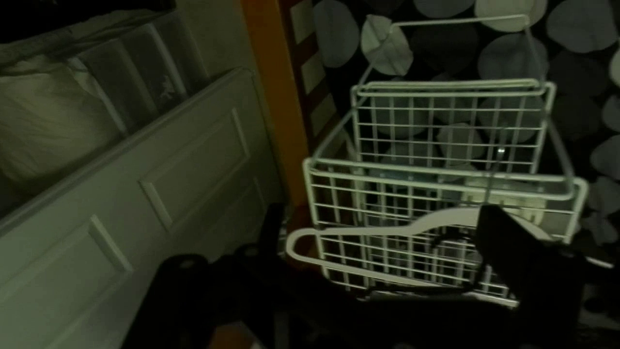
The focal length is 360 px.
Operator: quick q: pixel [148, 166] farther from cam than pixel [542, 196]? (yes/no)
Robot: yes
Operator: Not the pixel distance, the real one: how far is pixel [542, 196] from pixel [25, 74]?
Robot: 4.9 ft
Operator: Checking: how far is pixel [160, 225] from my camera right now?
Robot: 4.5 ft
Operator: what is distance of pixel [23, 118] to the camera
Robot: 4.0 ft
Operator: Could you estimate how far pixel [111, 332] is from the camera?
Robot: 4.1 ft
Operator: How far is pixel [23, 118] away from pixel [160, 225]?
Robot: 1.9 ft
Operator: Compute the depth of pixel [31, 138] in camera coordinates.
Robot: 4.2 ft
